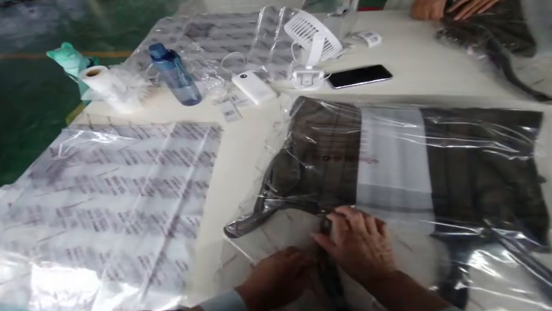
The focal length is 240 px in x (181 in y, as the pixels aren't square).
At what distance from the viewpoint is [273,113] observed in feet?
2.047

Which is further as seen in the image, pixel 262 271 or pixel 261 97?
pixel 261 97

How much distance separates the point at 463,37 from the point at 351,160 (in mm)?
618

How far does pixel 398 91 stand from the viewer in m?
0.645

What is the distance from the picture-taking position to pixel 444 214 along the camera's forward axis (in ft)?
1.526

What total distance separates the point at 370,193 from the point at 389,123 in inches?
7.90

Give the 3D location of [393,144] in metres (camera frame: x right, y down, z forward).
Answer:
(0.225, -0.032, 0.506)

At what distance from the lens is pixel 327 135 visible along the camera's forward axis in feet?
1.729

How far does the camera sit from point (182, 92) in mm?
603

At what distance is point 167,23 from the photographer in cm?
90.7

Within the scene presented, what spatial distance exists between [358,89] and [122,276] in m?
0.777

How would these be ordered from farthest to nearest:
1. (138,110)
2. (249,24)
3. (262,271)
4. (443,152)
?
(249,24) > (138,110) > (443,152) > (262,271)

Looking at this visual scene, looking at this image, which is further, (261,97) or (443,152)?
(261,97)

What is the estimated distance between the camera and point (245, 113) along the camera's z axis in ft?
2.098

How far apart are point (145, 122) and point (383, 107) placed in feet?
2.053

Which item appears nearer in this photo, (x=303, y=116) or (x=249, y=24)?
(x=303, y=116)

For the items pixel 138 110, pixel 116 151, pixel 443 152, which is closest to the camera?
pixel 443 152

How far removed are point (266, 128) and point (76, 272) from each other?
1.873 ft

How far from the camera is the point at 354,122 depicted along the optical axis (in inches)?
20.73

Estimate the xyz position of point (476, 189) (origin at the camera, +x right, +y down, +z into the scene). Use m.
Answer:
(0.343, 0.076, 0.479)

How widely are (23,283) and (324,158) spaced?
2.371 ft

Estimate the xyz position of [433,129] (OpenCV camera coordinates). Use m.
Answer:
(0.307, -0.070, 0.522)

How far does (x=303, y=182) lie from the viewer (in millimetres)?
491
